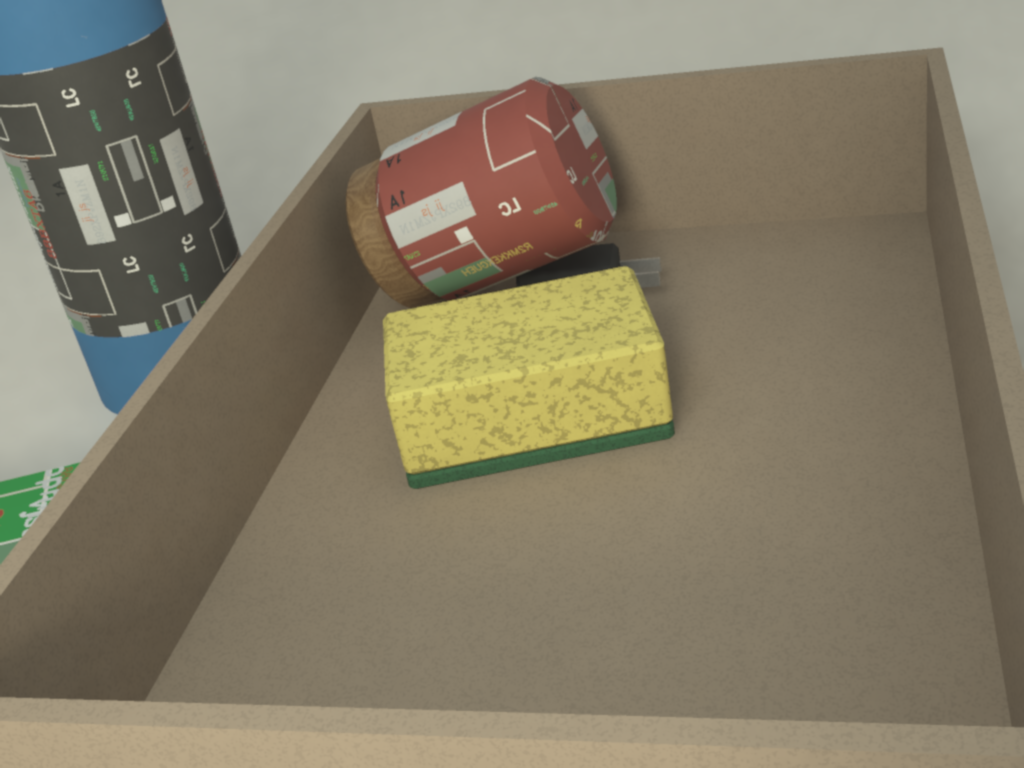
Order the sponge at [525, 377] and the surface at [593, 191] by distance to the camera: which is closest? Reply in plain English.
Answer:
The sponge at [525, 377] is closest.
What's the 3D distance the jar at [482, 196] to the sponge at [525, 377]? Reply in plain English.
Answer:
That's roughly 9.2 centimeters.
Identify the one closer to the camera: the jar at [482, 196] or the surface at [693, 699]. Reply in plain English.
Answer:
The closer one is the surface at [693, 699].
